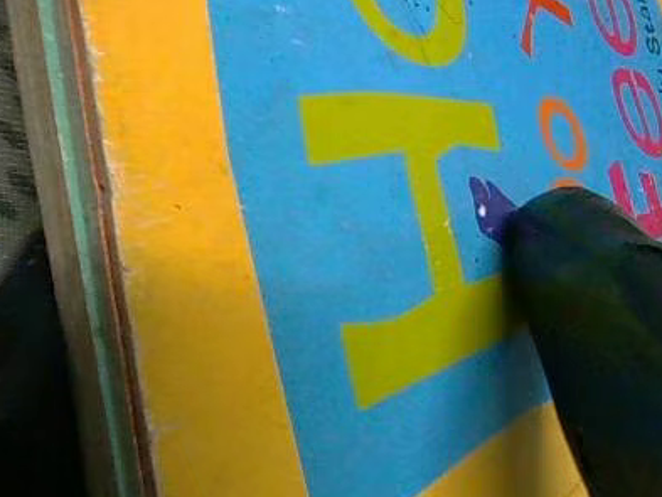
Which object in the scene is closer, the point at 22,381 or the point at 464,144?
the point at 22,381

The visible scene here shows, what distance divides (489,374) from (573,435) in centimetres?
1.2

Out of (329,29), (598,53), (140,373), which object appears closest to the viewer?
(140,373)

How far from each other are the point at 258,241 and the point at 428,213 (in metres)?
0.029

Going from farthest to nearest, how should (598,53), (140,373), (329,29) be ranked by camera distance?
(598,53), (329,29), (140,373)

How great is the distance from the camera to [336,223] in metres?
0.079

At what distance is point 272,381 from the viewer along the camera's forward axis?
70 mm

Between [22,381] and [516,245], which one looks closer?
[22,381]

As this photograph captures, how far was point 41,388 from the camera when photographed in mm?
63

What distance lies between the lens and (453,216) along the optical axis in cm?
9.5

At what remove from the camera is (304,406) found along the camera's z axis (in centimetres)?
7.3

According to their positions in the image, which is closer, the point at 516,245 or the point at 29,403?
the point at 29,403

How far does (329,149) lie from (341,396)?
0.092 ft

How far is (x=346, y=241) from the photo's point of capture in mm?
80

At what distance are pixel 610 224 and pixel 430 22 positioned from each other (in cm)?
3.9

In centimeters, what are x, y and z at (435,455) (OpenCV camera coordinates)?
(1.2, 2.5, 8.6)

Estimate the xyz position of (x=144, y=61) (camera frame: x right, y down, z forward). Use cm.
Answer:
(-1.8, -1.8, 6.4)

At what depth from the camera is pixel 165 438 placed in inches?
2.45

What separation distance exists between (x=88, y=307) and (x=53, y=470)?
0.054 feet

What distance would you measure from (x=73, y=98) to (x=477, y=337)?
0.061 meters

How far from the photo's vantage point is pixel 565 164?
121 mm

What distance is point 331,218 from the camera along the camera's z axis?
7.9 cm

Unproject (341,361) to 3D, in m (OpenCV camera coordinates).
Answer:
(0.001, 0.012, 0.077)
